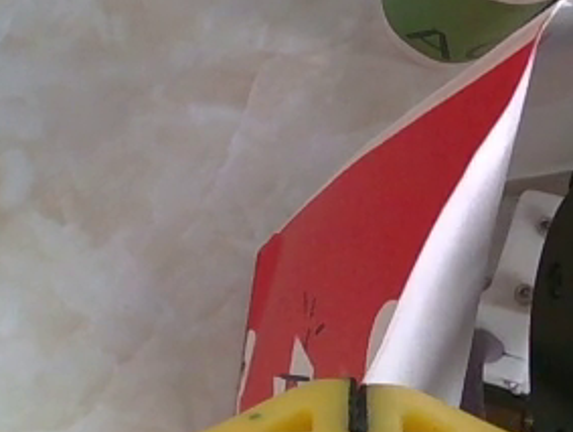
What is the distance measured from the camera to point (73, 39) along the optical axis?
37.2 centimetres

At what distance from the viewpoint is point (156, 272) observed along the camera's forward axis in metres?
0.354

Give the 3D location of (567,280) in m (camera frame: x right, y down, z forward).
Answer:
(0.046, 0.011, 0.129)

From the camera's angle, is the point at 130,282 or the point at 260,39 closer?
the point at 130,282

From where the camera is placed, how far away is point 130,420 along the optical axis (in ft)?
1.118

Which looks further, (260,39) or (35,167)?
(260,39)

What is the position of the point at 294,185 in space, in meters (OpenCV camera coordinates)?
(0.004, -0.014, 0.369)

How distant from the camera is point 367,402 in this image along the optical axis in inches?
3.44

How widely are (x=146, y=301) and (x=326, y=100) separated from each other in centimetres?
12.4

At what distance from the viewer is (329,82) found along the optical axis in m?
0.382

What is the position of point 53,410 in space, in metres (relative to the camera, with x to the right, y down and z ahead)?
(-0.093, 0.077, 0.338)

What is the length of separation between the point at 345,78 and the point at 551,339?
0.264m

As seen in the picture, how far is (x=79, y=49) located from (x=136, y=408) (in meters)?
0.162

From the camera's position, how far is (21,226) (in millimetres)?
352

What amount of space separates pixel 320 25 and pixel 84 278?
0.162 meters

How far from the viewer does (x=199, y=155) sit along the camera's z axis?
36.7 cm

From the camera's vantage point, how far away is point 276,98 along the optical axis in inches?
14.84

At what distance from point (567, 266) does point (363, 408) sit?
58mm

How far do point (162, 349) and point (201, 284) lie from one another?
0.031 meters

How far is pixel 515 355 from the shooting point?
208mm
